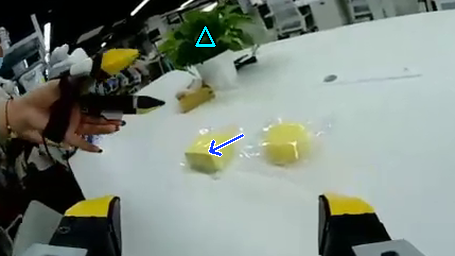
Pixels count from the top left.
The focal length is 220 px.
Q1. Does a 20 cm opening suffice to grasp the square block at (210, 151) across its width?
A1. yes

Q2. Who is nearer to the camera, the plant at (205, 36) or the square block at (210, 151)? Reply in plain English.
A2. That's the square block.

